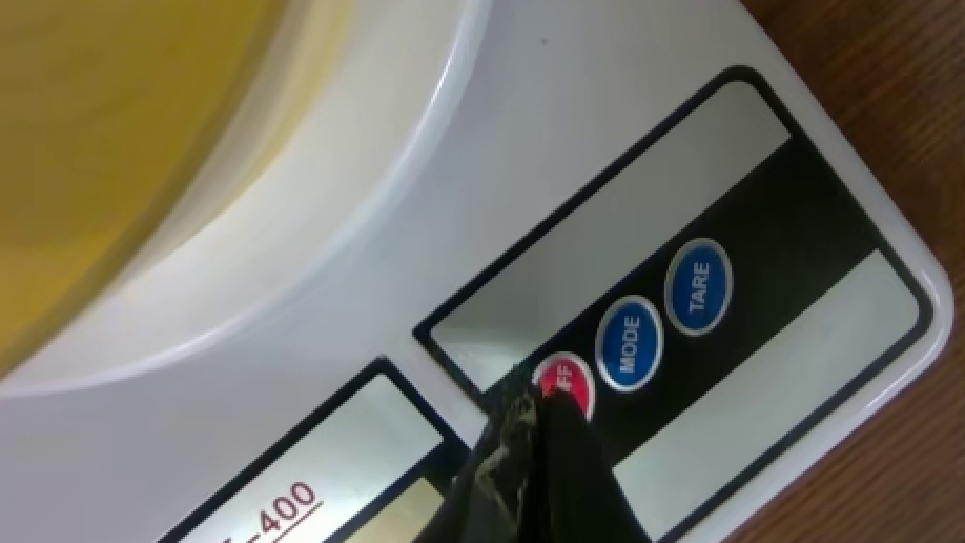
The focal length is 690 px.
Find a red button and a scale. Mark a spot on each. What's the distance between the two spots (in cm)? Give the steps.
Red button: at (562, 373), depth: about 11.0 cm
Scale: at (646, 247), depth: about 11.0 cm
Gap across the image: about 2.4 cm
Depth gap = 11.0 - 11.0 = 0.0 cm
Straight-line distance = sqrt(gap across the image^2 + depth gap^2) = sqrt(2.4^2 + 0.0^2) = 2.4 cm
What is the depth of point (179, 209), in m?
0.093
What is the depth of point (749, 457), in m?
0.114
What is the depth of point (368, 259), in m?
0.107
